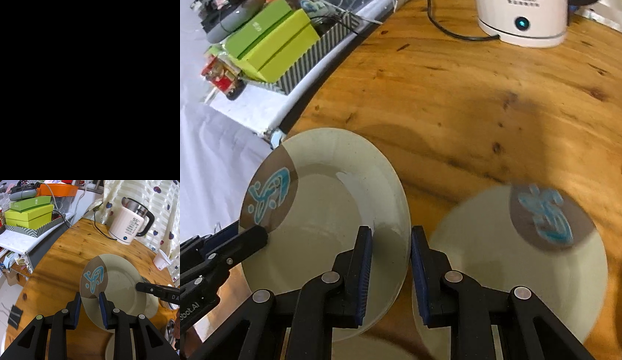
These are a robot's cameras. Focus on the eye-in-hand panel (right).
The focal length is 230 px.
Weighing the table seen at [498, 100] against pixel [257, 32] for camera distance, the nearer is the table seen at [498, 100].
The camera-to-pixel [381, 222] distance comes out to 5.0 in.
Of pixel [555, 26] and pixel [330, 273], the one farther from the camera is pixel [555, 26].
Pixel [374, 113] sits 10.1 in from the camera.
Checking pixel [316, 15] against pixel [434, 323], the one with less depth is pixel [434, 323].
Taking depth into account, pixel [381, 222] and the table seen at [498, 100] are 7.0 in apart.
